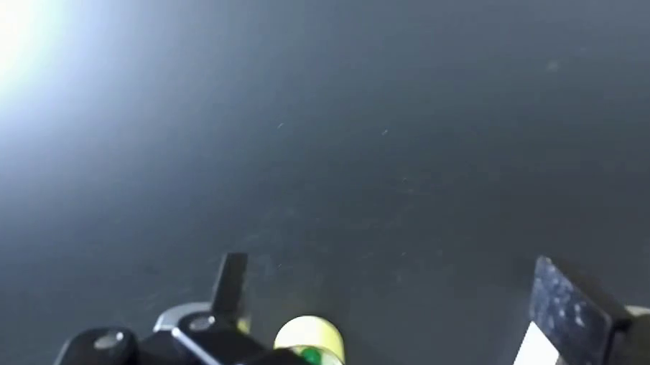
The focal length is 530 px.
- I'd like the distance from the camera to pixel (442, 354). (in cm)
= 67.5
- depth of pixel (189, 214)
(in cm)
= 64.3
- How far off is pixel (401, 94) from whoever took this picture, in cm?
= 61.0
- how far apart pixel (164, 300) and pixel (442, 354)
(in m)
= 0.365
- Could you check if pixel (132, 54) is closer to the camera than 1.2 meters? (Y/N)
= Y
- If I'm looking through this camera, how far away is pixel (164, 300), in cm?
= 66.6
